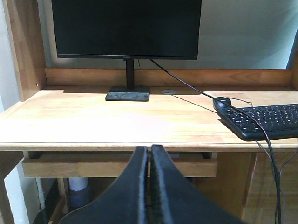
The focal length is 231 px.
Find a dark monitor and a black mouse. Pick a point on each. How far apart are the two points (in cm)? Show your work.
Dark monitor: pixel (126, 28), depth ≈ 84.9 cm
Black mouse: pixel (223, 103), depth ≈ 80.6 cm
Gap across the image ≈ 43.8 cm
Depth gap = 84.9 - 80.6 = 4.3 cm
Distance = √(gap across the image² + depth gap²) = √(43.8² + 4.3²) = 44.0 cm
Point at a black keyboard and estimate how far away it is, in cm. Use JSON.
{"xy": [265, 121], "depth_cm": 69.6}
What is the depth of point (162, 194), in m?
0.079
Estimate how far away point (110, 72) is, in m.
1.095
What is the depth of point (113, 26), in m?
0.851
